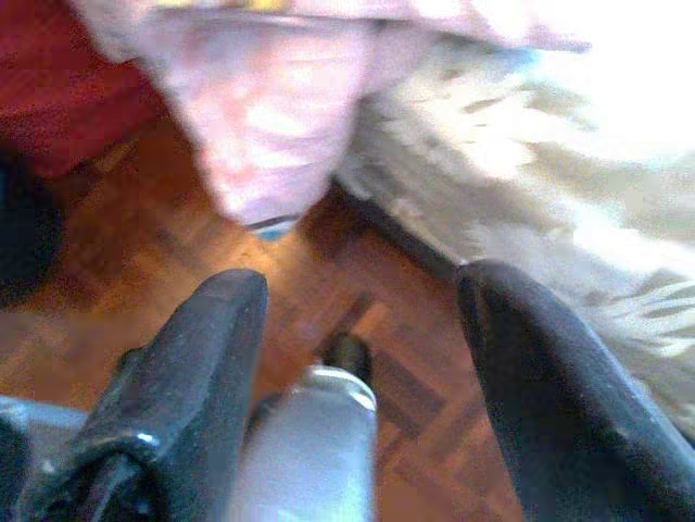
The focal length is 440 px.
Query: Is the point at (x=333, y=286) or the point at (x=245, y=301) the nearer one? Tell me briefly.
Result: Looks like the point at (x=245, y=301).
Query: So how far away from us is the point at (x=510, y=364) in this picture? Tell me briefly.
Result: Close to 77 millimeters.
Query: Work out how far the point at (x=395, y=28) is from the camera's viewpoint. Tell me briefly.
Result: 230 millimeters, roughly.
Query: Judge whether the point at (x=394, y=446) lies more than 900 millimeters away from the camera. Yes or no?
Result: no
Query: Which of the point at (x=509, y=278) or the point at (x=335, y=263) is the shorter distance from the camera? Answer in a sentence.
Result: The point at (x=509, y=278) is nearer the lens.
